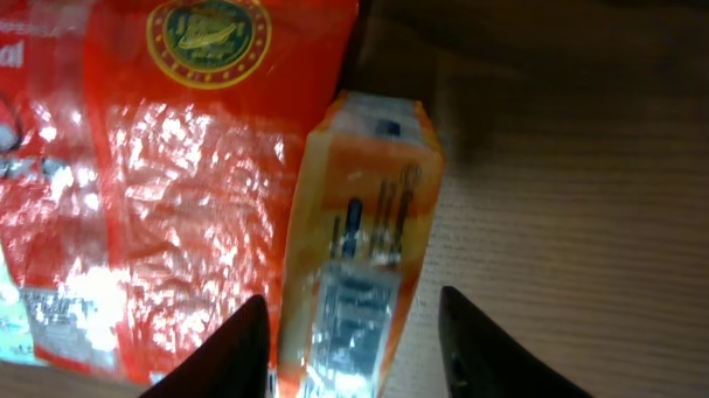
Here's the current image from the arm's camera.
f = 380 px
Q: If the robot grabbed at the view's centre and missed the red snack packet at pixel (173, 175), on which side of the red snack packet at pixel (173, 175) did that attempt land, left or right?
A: Right.
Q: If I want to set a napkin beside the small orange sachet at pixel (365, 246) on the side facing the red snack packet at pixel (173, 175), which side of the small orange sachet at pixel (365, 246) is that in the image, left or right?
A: Left.
